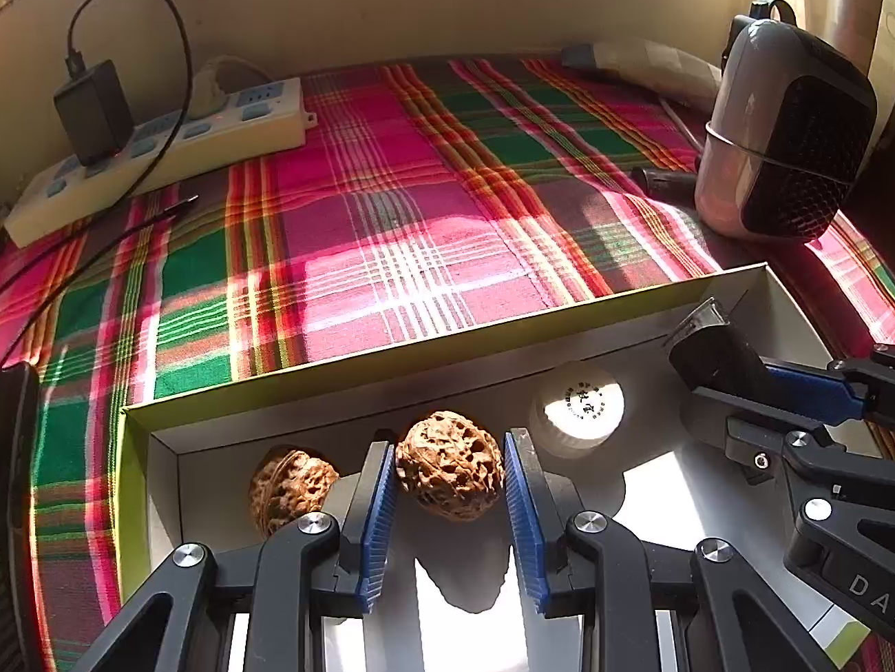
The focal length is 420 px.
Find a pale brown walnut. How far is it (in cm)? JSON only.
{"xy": [449, 460], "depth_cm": 10.2}
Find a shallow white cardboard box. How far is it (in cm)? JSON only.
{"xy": [452, 668], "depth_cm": 9.1}
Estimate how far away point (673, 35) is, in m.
0.377
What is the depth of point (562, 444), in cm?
12.2
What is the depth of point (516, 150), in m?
0.244
